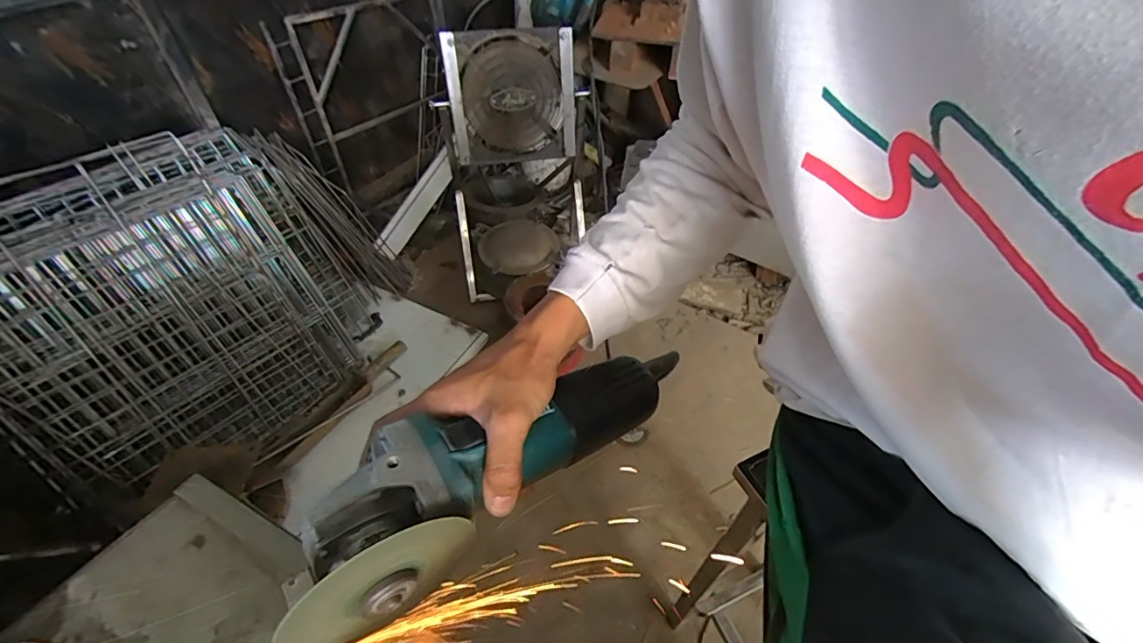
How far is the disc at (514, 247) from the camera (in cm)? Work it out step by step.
Opposite edges: (477, 247), (560, 247)
Physical size: about 23.9 cm
Apparent size = 560 - 477 = 83 px
Focal length: about 490 px
Depth = focal length * physical size / apparent size = 490 * 23.9 / 83 = 141.1 cm
